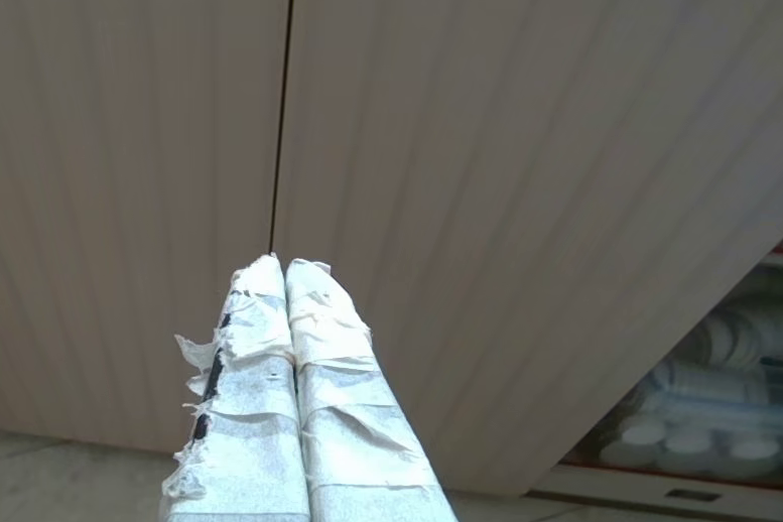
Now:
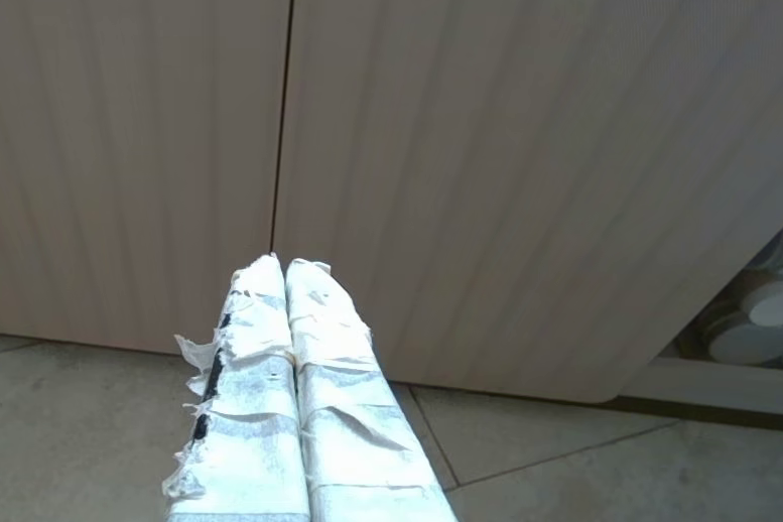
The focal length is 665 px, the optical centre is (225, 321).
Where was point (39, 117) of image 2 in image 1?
[92, 320]
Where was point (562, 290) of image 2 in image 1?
[474, 429]
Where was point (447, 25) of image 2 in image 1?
[373, 293]
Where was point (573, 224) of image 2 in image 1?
[474, 393]
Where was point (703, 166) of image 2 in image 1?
[555, 369]
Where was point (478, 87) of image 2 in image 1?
[396, 322]
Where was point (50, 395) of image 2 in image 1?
[86, 484]
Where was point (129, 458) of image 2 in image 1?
out of view
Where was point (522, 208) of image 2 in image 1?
[436, 383]
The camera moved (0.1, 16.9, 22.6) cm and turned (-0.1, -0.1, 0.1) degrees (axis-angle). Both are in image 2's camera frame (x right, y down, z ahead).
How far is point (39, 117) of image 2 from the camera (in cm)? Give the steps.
Same point in image 1: (92, 320)
Lens distortion: small
With the camera's turn undone = (92, 320) rotated by (0.1, 0.1, -0.1) degrees = (93, 319)
Parallax in y = 319 - 117 = 202 px
Pixels from centre = 319 - 321 = -2 px
Depth = (focal length * move down - pixels from centre * move ahead) / parallax = (665 * 16.9 - (-2) * 22.6) / 202 = (11238.5 - (-45.2)) / 202 = 11283.7 / 202 = 55.9 cm
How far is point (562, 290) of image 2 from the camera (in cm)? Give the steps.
Same point in image 1: (474, 429)
Lens distortion: small
With the camera's turn undone = (474, 429) rotated by (0.1, 0.1, -0.1) degrees = (475, 427)
Parallax in y = 427 - 290 = 137 px
Pixels from centre = 427 - 321 = 106 px
Depth = (focal length * move down - pixels from centre * move ahead) / parallax = (665 * 16.9 - 106 * 22.6) / 137 = (11238.5 - 2395.6) / 137 = 8842.9 / 137 = 64.5 cm
